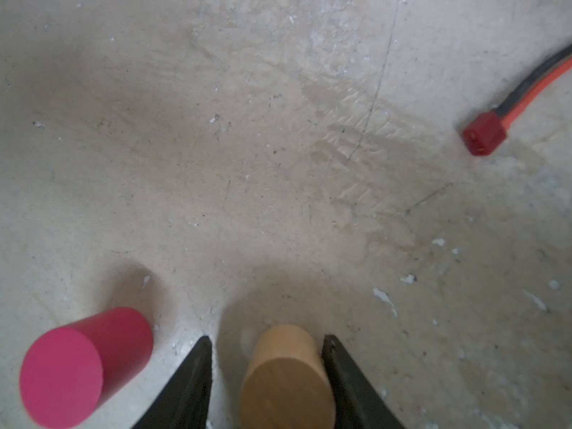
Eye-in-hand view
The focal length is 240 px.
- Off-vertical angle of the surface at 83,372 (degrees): 89°
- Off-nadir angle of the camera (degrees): 7°
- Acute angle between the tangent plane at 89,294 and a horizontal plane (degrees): 0°
